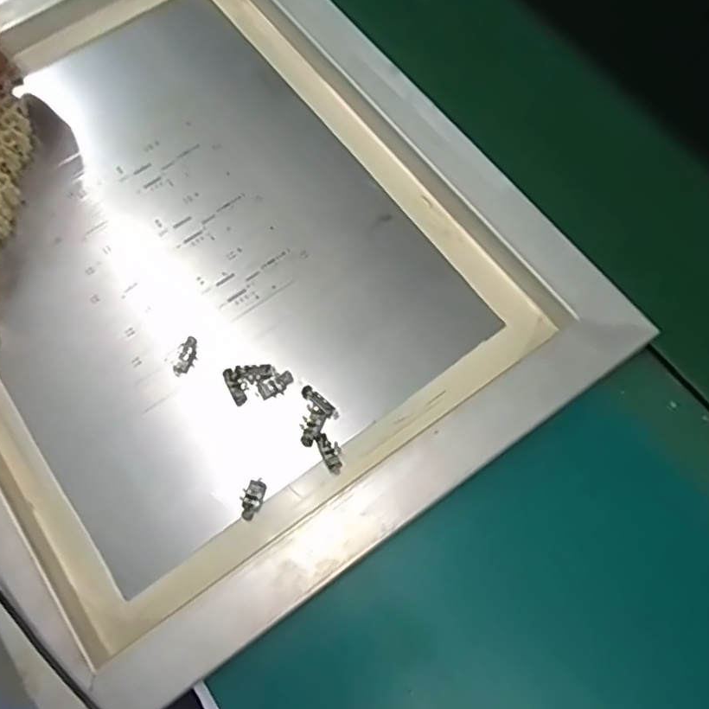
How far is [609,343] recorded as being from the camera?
1.304 feet

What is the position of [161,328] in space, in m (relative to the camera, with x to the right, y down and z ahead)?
(-0.132, -0.017, 0.422)

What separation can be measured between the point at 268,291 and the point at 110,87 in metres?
0.226

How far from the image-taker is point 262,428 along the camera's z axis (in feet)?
1.318

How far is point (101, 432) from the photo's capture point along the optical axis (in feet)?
1.315

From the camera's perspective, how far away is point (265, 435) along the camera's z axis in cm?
40.0

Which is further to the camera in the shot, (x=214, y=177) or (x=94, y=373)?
(x=214, y=177)

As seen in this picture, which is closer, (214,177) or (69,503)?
(69,503)

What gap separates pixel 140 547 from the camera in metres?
0.374

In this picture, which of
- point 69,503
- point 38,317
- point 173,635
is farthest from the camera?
point 38,317

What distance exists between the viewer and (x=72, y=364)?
0.418m

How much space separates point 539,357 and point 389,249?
12.9cm

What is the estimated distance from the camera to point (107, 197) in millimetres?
458

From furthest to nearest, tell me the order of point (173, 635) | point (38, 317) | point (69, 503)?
1. point (38, 317)
2. point (69, 503)
3. point (173, 635)

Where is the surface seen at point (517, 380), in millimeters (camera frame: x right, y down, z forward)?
(98, 16, 390)

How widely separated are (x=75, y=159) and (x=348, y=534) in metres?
0.346

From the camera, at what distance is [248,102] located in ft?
1.593

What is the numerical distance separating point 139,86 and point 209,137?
0.078 metres

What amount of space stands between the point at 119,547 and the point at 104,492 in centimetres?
3.7

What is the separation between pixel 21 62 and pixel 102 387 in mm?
299

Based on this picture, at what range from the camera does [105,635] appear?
1.140 feet

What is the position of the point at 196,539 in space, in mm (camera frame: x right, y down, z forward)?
(-96, 113, 374)

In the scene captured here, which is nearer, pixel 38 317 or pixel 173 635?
pixel 173 635
